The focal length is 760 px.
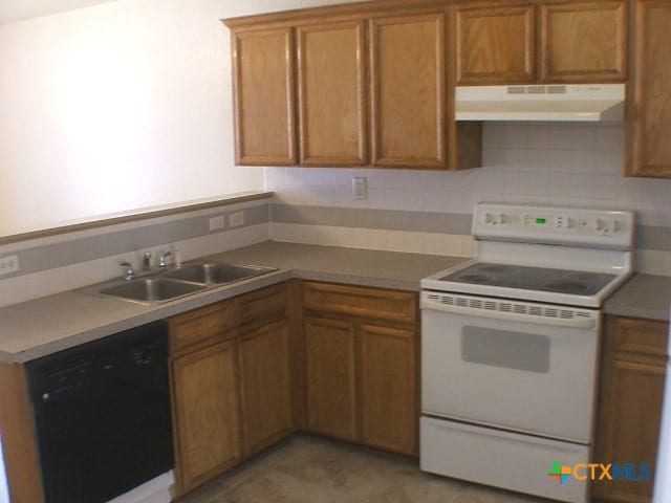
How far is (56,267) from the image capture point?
328 centimetres

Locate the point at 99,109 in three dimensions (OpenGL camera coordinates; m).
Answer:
(-1.63, 0.98, -5.26)

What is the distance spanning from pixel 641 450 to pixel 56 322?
2.31m

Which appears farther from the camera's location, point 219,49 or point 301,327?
point 219,49

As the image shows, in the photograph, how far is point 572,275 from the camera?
133 inches

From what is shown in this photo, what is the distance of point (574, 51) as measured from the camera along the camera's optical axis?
313 centimetres

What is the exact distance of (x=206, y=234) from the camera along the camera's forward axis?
4.03 meters

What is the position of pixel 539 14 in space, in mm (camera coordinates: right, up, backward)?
(850, 990, -3176)

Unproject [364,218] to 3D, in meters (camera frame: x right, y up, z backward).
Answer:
(0.16, 0.18, -4.13)

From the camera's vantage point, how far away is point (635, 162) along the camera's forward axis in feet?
10.1

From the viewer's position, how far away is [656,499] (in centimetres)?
175

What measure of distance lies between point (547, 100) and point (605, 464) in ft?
4.95

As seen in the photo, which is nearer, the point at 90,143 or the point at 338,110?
the point at 338,110

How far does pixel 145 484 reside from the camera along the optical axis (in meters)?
3.05

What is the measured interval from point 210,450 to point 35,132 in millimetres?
3433

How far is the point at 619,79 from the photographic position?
305 centimetres

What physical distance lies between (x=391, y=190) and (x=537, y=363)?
4.35ft

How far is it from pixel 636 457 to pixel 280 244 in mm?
2196

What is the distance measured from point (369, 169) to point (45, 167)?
3.06 metres

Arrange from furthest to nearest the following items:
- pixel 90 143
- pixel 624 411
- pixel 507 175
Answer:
pixel 90 143 > pixel 507 175 > pixel 624 411

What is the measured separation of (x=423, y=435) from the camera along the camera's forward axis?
3.41 meters

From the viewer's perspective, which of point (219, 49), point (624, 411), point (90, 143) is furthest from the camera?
point (90, 143)

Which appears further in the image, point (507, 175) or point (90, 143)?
point (90, 143)
